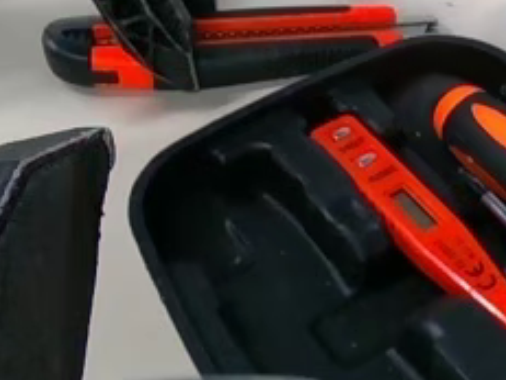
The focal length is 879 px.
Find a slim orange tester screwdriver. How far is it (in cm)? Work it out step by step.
Pixel: (434, 238)
Endpoints: (417, 266), (463, 225)
Span in pixels = sqrt((463 - 417)^2 + (266 - 225)^2) = 62 px
Physical span: about 1.8 cm
Depth = focal length * physical span / span in pixels = 879 * 1.8 / 62 = 25.5 cm
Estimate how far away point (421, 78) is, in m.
0.30
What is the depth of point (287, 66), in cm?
32.7
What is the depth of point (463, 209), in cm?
26.0
